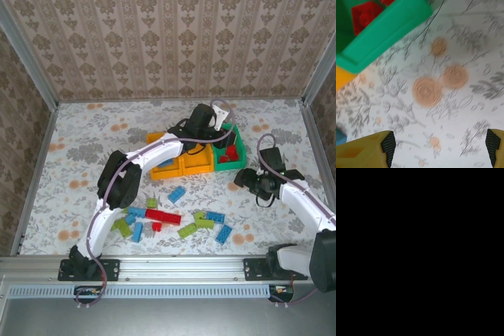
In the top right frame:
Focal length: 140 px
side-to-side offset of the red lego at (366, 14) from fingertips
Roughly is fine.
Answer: About 8 cm left.
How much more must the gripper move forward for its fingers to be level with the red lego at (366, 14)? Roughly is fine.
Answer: About 11 cm along the axis.
